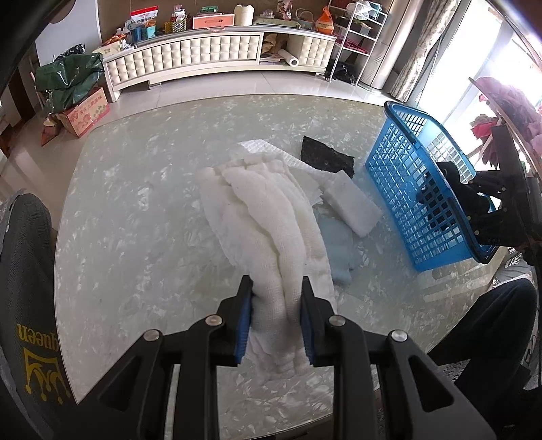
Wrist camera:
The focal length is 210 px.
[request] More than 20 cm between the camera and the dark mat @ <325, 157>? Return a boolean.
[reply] true
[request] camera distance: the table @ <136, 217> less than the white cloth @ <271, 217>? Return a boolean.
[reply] false
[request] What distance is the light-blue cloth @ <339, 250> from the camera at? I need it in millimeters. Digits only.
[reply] 260
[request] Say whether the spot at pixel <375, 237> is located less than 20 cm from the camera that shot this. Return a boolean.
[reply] false
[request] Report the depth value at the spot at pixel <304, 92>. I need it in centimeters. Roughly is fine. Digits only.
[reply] 122
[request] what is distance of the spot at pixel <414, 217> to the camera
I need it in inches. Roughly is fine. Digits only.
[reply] 10
